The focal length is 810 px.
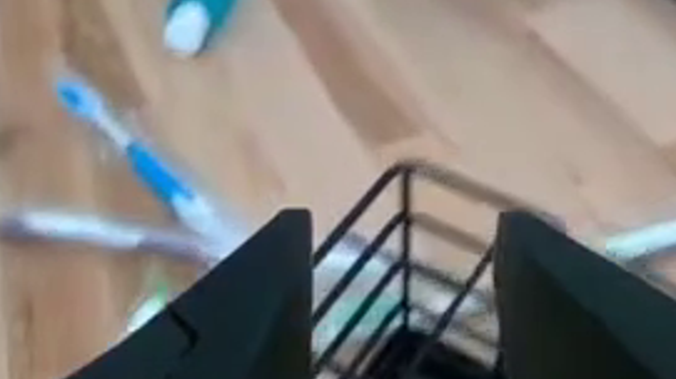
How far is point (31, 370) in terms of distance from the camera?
32.3cm

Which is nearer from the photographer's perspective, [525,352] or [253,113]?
[525,352]

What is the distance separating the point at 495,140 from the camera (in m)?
0.405

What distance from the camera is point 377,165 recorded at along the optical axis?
397 mm

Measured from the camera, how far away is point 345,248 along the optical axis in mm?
358

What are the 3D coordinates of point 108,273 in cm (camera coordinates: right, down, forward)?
(-10.0, 3.6, 35.7)

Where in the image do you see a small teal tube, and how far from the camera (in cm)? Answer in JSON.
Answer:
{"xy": [203, 1], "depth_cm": 48.4}

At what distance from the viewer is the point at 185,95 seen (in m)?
0.444

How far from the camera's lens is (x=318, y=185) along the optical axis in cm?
38.9

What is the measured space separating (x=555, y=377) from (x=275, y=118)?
0.350m

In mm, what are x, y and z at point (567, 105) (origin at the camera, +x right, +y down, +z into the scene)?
(120, -44, 424)

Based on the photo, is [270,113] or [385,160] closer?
[385,160]

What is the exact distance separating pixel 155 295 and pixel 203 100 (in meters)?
0.132

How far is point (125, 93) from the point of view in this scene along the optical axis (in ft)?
1.471

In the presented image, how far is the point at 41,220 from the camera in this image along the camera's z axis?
0.370 m

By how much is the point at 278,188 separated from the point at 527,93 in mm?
146

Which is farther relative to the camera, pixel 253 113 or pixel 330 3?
pixel 330 3

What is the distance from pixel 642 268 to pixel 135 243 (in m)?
0.217
